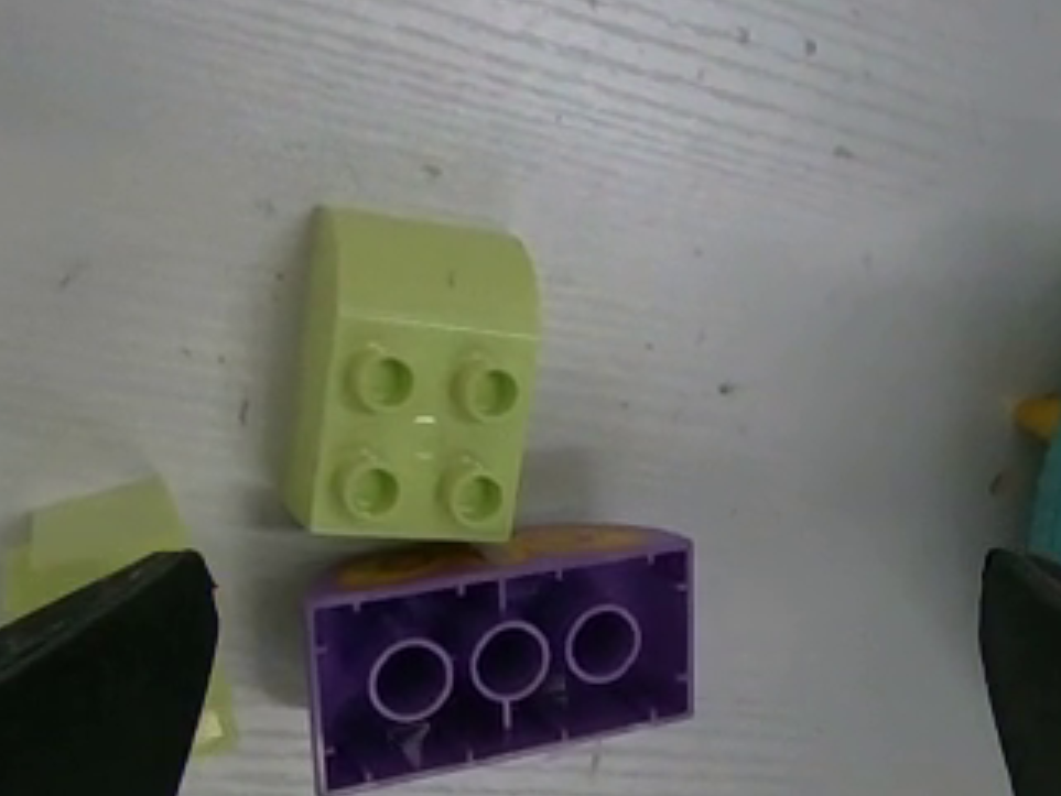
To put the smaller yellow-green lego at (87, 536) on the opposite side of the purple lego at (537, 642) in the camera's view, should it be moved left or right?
right

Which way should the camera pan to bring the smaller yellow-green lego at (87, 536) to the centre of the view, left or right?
left

